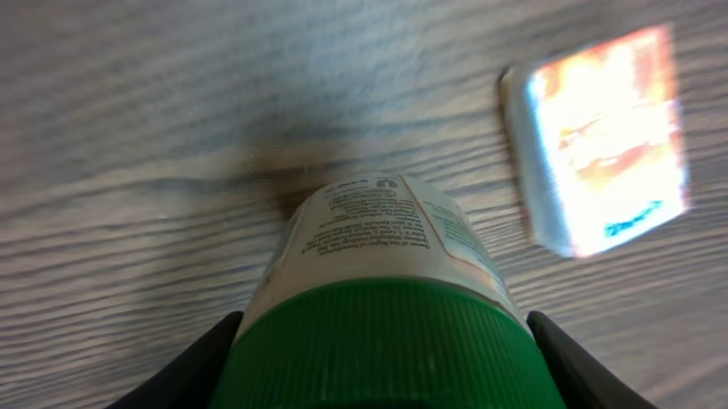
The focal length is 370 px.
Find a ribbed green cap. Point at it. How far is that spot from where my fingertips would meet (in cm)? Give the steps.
Where the fingertips would meet: at (361, 336), depth ~ 9.5 cm
Ribbed green cap: at (395, 342), depth ~ 5.5 cm
Forward = object depth - fingertip depth = 5.5 - 9.5 = -4.0 cm
Right of the fingertips ~ 0.5 cm
Down from the fingertips ~ -1.3 cm
Straight-line distance = sqrt(forward**2 + right**2 + down**2) = sqrt((-4.0)**2 + 0.5**2 + (-1.3)**2) = 4.2 cm
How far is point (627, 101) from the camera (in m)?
0.131
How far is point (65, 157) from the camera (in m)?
0.133
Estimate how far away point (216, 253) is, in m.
0.147
